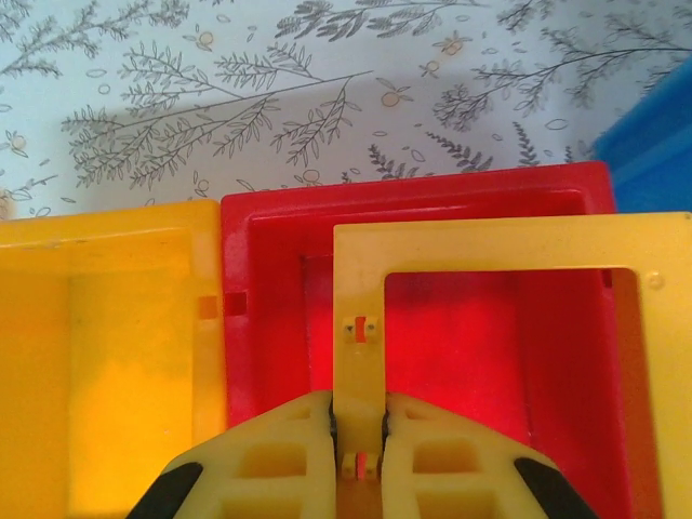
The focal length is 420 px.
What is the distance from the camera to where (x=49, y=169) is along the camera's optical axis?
0.227 metres

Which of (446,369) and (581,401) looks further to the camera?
(446,369)

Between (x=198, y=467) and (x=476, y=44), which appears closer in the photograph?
(x=198, y=467)

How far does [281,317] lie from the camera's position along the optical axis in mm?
161

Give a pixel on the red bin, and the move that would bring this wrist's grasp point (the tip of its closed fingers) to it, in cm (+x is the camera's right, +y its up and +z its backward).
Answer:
(270,281), offset (-3.0, 2.7, -5.6)

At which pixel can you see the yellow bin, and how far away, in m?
(108,378), 0.207 m

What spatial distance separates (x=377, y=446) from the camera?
76 millimetres

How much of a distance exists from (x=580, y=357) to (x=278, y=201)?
0.108 metres

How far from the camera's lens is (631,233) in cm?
7.4

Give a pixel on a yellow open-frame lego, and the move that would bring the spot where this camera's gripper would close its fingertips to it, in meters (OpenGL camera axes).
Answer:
(486,250), offset (0.023, 0.036, 0.016)

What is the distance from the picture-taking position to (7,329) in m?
0.184

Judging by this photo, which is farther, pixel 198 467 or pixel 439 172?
pixel 439 172

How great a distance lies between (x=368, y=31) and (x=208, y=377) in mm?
190

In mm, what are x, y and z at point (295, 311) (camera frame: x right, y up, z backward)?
(-23, -22, -184)

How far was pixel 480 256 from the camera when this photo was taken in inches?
3.04

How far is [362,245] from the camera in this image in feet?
0.261

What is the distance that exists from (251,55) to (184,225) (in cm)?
13.5

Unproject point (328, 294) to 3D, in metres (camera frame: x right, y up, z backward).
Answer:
(-0.010, -0.016, -0.202)

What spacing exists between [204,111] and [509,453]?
218 mm

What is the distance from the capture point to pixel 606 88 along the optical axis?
8.12 inches
